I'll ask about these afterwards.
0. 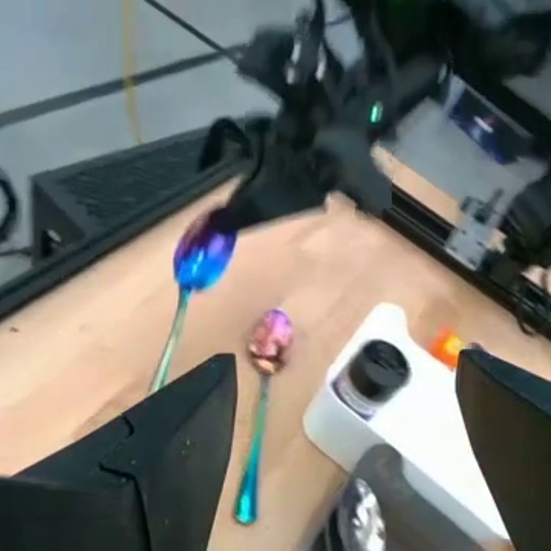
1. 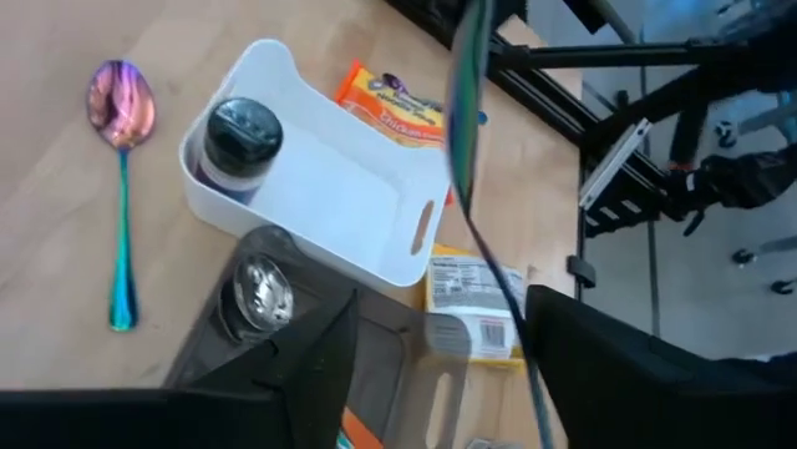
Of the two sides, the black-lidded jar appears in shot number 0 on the right.
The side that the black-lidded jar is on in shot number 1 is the left.
